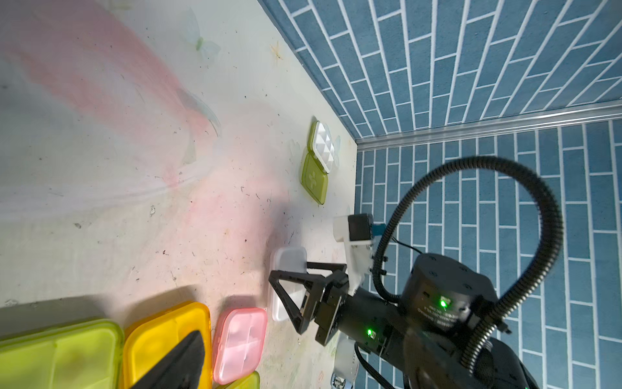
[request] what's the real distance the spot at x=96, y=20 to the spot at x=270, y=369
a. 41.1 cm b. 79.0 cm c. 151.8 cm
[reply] a
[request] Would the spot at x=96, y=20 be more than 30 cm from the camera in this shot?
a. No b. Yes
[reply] a
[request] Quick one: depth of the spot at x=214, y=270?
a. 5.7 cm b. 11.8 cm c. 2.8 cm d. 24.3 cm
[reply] d
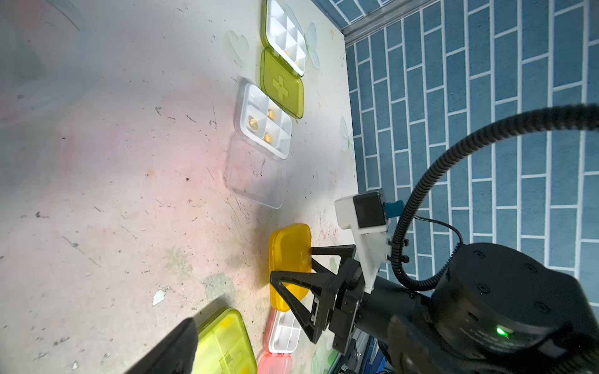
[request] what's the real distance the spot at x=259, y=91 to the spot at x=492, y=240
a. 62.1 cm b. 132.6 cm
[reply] a
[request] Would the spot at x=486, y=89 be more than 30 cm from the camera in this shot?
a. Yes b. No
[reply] a
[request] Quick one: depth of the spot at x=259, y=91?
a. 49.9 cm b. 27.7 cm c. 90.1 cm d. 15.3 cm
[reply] b
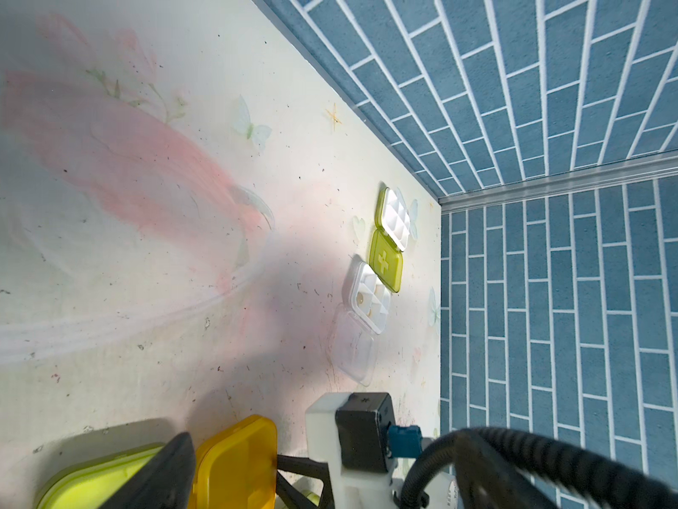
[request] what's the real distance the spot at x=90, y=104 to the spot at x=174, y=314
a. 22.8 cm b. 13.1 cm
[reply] b
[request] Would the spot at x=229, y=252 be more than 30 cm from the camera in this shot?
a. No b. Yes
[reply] a
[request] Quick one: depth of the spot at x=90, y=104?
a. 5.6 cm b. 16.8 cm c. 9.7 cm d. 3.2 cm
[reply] b
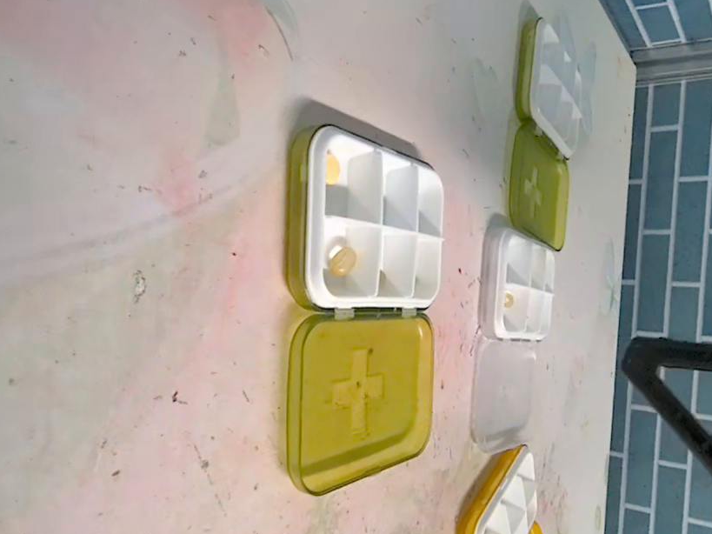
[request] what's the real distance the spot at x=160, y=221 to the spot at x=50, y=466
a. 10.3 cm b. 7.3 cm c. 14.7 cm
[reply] b
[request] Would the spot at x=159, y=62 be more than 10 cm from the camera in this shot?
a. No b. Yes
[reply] b
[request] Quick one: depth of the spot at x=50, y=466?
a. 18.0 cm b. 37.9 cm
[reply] a
